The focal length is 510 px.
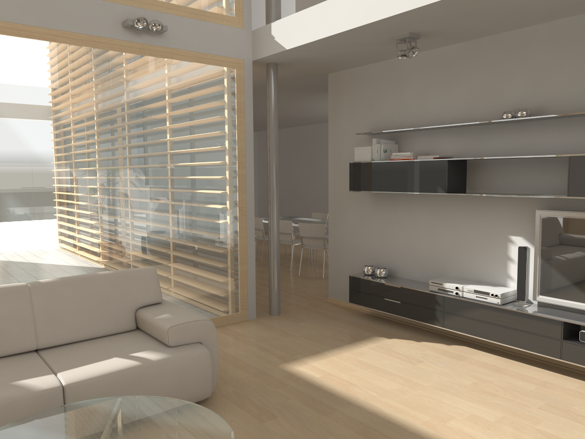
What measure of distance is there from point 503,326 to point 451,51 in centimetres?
246

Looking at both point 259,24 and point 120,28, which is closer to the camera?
point 120,28

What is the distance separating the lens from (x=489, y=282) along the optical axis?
14.7 ft

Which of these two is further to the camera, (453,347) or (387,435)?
(453,347)

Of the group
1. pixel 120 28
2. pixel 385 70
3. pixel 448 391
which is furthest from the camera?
pixel 385 70

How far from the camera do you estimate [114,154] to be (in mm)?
4391

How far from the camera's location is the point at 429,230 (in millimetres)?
4934

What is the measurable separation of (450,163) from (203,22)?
8.72 feet

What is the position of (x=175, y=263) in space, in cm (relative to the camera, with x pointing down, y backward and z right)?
(42, -481, -112)

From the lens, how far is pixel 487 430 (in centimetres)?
304

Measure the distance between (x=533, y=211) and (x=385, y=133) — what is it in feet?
5.59

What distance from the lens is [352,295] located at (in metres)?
5.40

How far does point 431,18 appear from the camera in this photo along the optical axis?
383 centimetres

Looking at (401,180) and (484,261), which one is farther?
(401,180)

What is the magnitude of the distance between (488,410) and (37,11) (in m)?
4.38

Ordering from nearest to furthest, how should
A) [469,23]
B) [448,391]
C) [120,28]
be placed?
[448,391], [469,23], [120,28]

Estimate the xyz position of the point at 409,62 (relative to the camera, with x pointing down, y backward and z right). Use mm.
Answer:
(-1552, -4997, 1158)

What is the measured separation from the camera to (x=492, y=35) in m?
4.31

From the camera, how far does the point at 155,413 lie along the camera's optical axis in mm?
2491

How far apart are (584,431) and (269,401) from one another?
194 cm

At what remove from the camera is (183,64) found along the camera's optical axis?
473 centimetres

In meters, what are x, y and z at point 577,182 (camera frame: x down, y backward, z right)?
(-0.26, -3.57, 2.01)

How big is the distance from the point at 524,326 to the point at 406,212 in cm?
164
